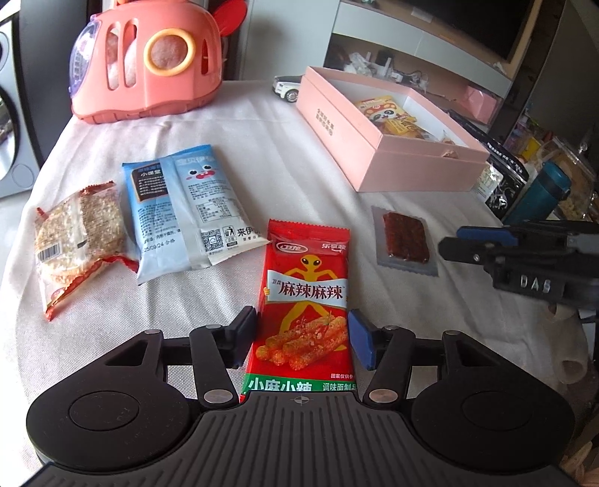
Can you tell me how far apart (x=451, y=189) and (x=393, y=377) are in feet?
1.04

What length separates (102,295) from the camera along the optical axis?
0.15 meters

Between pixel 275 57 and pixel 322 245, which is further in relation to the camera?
pixel 275 57

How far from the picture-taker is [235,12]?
0.77 m

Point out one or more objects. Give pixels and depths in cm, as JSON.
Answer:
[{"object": "blue packet", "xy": [184, 210], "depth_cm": 18.7}, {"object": "white tablecloth", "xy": [281, 150], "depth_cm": 28.9}, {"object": "red spicy-strip packet", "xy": [305, 292], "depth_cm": 16.4}, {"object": "oat bar", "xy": [79, 240], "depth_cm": 14.6}]

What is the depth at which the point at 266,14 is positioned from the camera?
1.00 m

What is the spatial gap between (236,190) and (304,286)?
0.12 m

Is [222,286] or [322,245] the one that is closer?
[222,286]

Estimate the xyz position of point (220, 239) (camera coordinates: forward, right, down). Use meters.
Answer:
(0.181, -0.053, -0.005)

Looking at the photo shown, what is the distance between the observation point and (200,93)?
292mm

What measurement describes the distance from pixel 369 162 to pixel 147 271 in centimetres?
20.4

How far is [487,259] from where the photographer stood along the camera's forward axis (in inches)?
6.30

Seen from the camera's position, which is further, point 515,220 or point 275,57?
point 275,57

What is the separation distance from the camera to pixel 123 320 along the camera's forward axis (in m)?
0.14

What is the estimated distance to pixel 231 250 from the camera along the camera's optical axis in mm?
182

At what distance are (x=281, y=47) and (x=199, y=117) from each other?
1219 mm

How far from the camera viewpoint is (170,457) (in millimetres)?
38

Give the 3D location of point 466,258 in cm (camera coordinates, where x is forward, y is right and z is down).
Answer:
(18.7, 12.7, 0.8)
